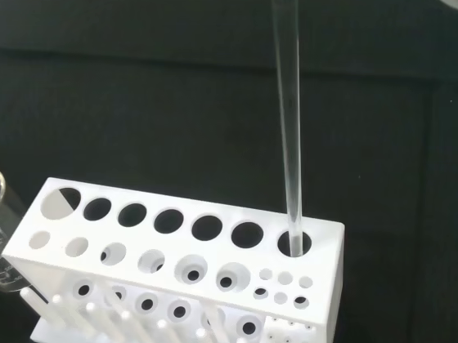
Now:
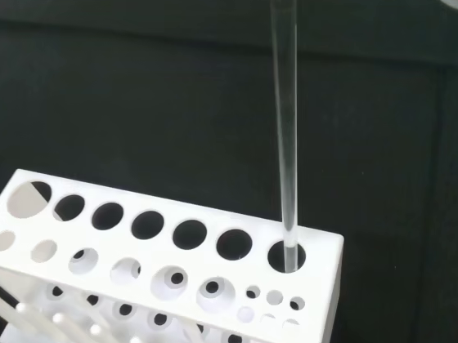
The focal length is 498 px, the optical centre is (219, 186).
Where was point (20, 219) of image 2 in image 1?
[53, 220]
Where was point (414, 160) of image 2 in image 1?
[405, 163]
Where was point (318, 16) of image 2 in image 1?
[313, 39]
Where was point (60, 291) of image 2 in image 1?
[87, 289]
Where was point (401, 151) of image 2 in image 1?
[394, 156]
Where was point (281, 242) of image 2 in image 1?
[287, 232]
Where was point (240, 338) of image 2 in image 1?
[253, 325]
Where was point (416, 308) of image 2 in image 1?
[413, 293]
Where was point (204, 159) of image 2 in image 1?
[214, 169]
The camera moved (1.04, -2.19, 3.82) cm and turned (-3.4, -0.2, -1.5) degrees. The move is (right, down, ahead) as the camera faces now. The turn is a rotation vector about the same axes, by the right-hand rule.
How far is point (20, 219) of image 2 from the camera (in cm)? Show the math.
In image 1: (53, 220)
Lens distortion: small
Corrected for the turn = (53, 220) rotated by (3.4, 0.2, 1.5) degrees = (55, 186)
Shift in x = 55 − 20 = 35 px
Pixels from centre = 55 − 219 = -164 px
Depth = (focal length × move right − pixels from centre × move ahead) / shift = (498 × 1.04 − (-164) × 3.82) / 35 = (517.92 − (-626.48)) / 35 = 1144.4 / 35 = 32.7 cm
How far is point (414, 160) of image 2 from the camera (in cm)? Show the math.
In image 1: (405, 163)
Lens distortion: small
Corrected for the turn = (405, 163) rotated by (3.4, 0.2, 1.5) degrees = (409, 138)
Shift in y = 138 − 160 = -22 px
Pixels from centre = 138 − 186 = -48 px
Depth = (focal length × move down − pixels from centre × move ahead) / shift = (498 × (-2.19) − (-48) × 3.82) / (-22) = (-1090.62 − (-183.36)) / (-22) = -907.26 / (-22) = 41.2 cm
